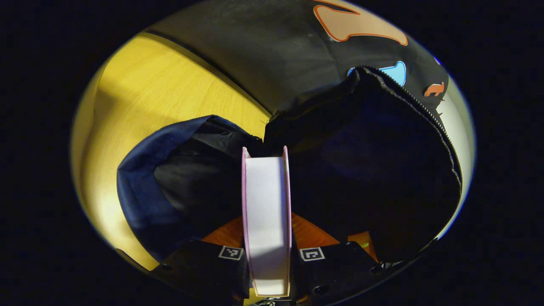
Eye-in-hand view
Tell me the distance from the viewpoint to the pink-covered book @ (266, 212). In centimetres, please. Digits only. 9
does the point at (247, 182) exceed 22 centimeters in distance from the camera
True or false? False.
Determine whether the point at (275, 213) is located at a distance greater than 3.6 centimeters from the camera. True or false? True.
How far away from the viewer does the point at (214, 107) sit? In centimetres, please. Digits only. 25
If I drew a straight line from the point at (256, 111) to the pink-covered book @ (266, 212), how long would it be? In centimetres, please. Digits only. 37
